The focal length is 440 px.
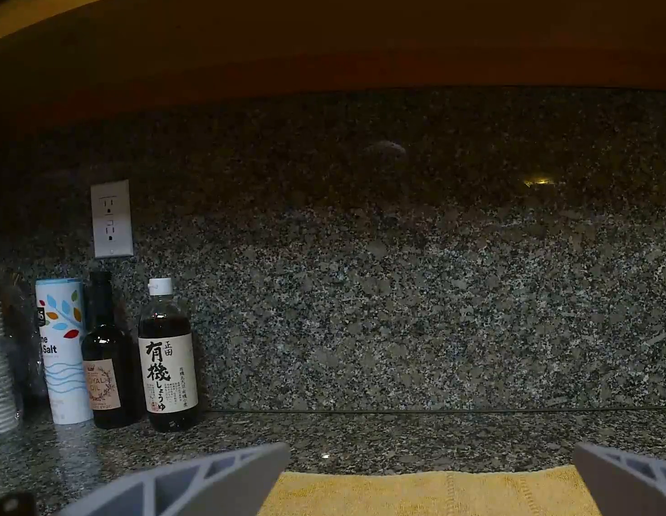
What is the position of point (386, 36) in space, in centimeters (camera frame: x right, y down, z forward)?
(5.3, -24.4, 49.3)

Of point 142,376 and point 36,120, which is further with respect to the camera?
point 36,120

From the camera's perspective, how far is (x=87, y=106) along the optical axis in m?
0.682

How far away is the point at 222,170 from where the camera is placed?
672 millimetres

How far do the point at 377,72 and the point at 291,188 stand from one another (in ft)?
0.628

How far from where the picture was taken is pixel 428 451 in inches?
18.64

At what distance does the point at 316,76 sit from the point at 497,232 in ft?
1.023

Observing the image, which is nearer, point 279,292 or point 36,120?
point 279,292

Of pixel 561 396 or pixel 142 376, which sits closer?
pixel 561 396

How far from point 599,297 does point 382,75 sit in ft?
1.362

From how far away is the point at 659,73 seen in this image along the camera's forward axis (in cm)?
49.3

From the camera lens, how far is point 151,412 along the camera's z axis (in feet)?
1.984

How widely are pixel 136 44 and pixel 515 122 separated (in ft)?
1.531

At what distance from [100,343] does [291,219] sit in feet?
1.032

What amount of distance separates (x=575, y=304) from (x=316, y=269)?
0.366 metres

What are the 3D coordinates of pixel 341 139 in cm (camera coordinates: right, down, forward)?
(0.9, -16.4, 63.3)

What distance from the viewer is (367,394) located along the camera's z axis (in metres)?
0.622

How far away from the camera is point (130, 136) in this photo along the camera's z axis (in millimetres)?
708

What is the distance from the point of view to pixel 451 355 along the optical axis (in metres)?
0.594

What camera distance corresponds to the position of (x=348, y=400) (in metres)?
0.628

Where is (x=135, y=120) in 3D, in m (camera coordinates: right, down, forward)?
(-0.298, -0.209, 0.705)
